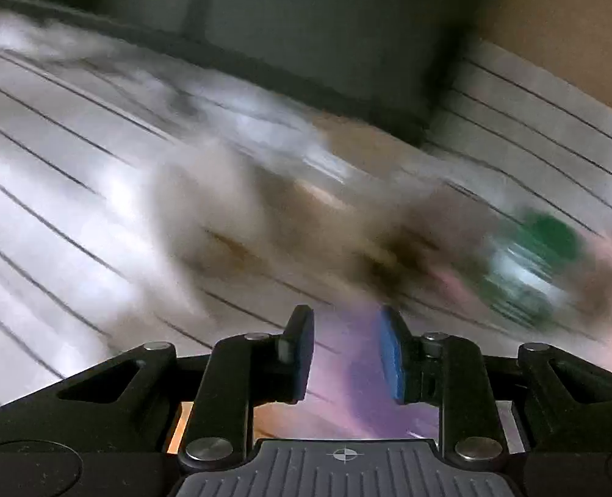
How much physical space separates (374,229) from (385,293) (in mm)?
51

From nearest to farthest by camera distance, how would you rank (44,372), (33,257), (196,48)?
(44,372), (33,257), (196,48)

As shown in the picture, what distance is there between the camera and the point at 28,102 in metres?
0.349

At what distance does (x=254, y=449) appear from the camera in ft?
0.215

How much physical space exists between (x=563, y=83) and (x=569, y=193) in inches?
4.86

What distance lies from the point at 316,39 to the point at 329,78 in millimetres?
35

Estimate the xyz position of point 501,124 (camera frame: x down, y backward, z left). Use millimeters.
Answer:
(-132, -445, -209)

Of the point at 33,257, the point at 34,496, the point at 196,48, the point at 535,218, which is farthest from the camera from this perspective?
the point at 196,48

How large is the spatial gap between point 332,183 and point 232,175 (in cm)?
8.8

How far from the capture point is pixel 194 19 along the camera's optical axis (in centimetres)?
37.6

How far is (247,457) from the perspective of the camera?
0.064 meters

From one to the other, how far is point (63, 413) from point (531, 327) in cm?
34.9

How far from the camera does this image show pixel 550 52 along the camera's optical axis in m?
0.409

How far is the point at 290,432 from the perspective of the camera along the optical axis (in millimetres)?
246

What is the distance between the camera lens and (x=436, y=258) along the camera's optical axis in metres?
0.361

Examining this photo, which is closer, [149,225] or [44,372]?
[44,372]

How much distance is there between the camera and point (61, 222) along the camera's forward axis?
28.9 centimetres

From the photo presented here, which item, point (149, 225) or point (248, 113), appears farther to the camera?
point (248, 113)

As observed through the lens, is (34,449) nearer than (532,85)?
Yes

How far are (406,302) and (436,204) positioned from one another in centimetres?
9.0

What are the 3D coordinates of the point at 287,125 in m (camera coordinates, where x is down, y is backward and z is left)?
(-0.125, -0.455, 0.020)

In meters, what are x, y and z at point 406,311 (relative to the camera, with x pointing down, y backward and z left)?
(0.049, -0.345, -0.077)

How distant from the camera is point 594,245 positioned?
16.73 inches
